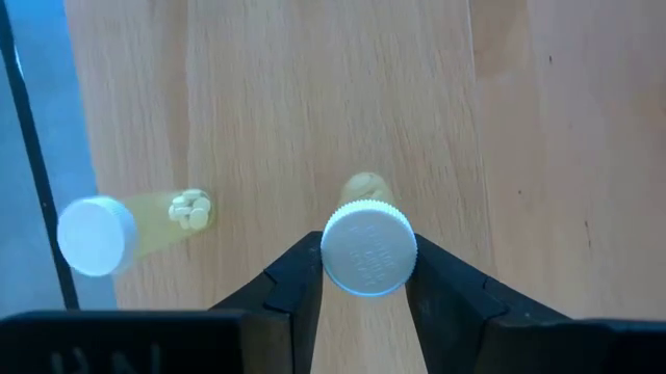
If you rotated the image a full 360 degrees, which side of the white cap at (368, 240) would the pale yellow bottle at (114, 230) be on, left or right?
left
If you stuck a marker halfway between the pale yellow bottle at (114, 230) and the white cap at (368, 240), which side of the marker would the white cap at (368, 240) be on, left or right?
right
